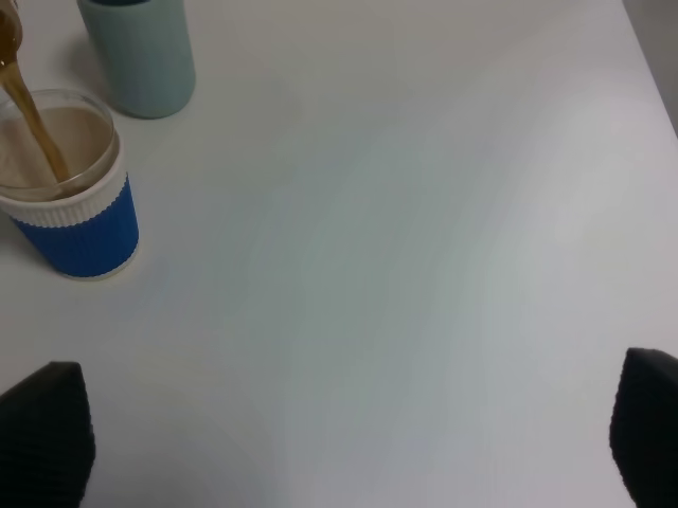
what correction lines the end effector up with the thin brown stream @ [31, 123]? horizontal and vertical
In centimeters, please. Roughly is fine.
15 cm to the left and 2 cm up to line up with the thin brown stream @ [31, 123].
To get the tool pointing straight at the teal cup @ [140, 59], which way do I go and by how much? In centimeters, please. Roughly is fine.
It needs 13 cm to the left and 3 cm up.
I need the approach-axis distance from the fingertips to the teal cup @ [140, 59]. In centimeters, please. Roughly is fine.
Roughly 33 cm.
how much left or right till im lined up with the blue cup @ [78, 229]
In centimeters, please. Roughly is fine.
It comes to 14 cm to the left.
